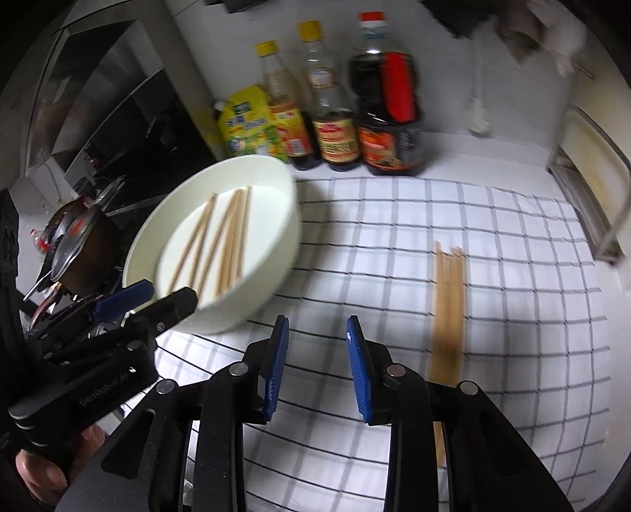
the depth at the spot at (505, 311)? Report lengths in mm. 203 millimetres
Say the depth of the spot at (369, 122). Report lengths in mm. 282 millimetres
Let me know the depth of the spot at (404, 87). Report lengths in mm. 216 millimetres
